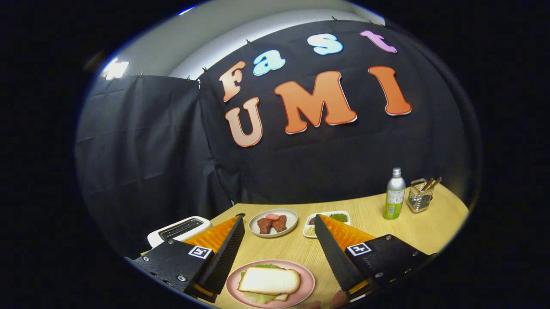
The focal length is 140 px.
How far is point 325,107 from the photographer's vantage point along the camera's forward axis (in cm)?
62.1

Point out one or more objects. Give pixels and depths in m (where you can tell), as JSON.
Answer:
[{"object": "white divided tray", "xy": [308, 227], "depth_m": 0.440}, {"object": "pale round plate", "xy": [291, 219], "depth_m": 0.526}, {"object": "green bottle", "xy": [394, 195], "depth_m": 0.292}, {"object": "wire holder", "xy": [419, 198]}, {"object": "pink plate", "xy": [306, 284]}, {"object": "leafy greens", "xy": [258, 297]}]

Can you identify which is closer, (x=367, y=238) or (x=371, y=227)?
(x=367, y=238)

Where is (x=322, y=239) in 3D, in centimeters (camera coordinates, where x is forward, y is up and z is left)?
(11.5, -9.1, -4.3)

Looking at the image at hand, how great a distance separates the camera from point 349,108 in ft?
1.859

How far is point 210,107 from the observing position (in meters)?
1.083

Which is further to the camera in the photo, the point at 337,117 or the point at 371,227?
the point at 337,117

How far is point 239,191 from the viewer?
1151 millimetres

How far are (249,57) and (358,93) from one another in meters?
0.865

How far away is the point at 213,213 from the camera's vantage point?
1.011 m

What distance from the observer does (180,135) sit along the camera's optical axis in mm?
960

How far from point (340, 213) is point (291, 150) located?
454 millimetres

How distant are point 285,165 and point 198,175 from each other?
0.739 meters

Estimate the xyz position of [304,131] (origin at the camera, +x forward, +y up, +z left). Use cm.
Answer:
(70.4, 16.8, -13.2)

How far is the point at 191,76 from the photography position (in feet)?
4.142

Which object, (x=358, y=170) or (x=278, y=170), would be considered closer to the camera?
(x=358, y=170)

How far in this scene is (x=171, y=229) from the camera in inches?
10.35

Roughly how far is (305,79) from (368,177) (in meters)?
0.669
